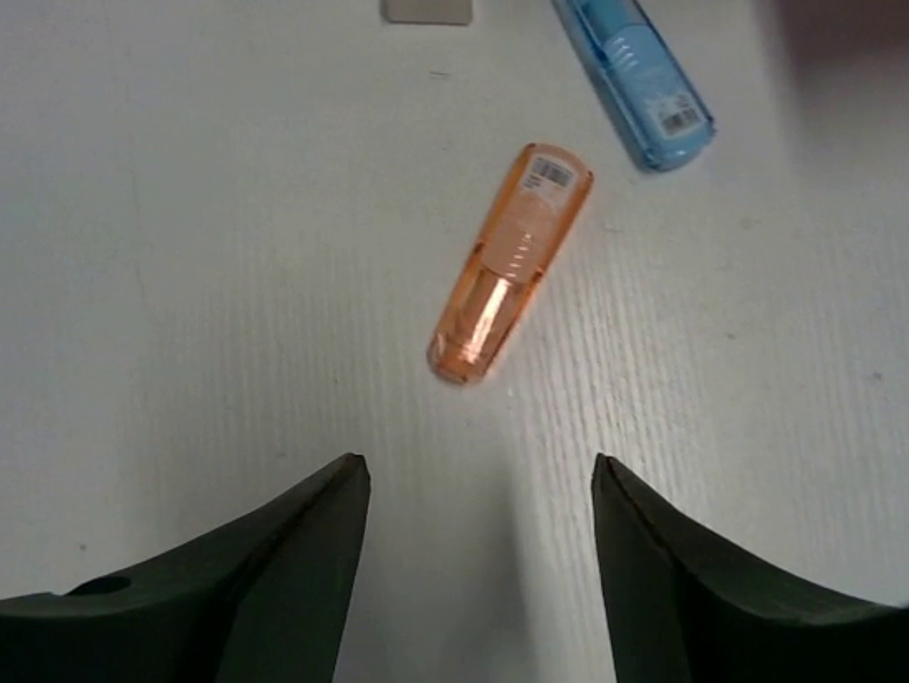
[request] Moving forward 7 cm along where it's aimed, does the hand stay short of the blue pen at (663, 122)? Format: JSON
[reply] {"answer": true}
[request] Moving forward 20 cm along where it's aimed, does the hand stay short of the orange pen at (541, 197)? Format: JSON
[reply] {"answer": false}
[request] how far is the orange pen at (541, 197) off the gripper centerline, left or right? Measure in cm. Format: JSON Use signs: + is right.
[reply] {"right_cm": 1.7}
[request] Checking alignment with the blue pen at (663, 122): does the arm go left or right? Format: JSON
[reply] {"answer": "right"}
